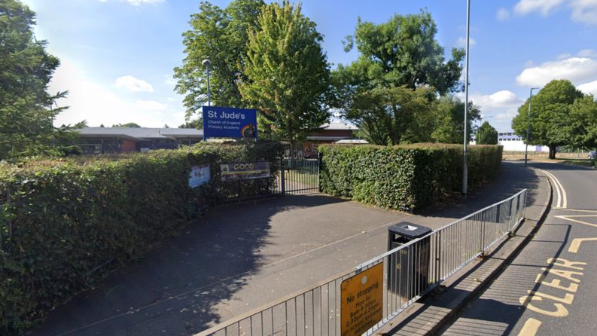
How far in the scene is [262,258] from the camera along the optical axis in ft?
19.4

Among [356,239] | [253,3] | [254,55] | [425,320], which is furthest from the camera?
[253,3]

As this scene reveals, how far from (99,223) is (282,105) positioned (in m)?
16.4

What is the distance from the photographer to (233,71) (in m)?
26.4

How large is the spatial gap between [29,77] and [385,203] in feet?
43.9

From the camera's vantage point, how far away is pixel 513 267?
557 cm

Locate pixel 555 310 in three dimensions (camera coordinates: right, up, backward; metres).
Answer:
(3.65, -2.01, -4.06)

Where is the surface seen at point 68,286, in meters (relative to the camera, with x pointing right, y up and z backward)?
(-3.31, -1.70, -4.11)

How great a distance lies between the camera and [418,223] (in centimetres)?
849

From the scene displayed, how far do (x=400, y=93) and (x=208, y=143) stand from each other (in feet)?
48.2

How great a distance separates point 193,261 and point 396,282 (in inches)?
152

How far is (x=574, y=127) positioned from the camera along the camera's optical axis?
1366 inches

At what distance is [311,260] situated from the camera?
5856 millimetres

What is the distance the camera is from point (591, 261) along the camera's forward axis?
18.7 feet

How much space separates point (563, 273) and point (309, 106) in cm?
1779

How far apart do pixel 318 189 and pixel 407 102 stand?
1120cm

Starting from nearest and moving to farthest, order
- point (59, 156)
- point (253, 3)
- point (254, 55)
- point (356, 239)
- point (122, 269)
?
point (122, 269)
point (356, 239)
point (59, 156)
point (254, 55)
point (253, 3)

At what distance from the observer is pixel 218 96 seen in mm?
26067

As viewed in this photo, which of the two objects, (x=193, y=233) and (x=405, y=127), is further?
(x=405, y=127)

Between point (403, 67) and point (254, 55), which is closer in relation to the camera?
point (254, 55)

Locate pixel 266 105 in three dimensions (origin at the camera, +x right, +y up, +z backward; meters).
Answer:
(-2.28, 4.55, -20.70)

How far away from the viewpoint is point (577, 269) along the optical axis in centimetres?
538

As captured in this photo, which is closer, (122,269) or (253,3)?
(122,269)
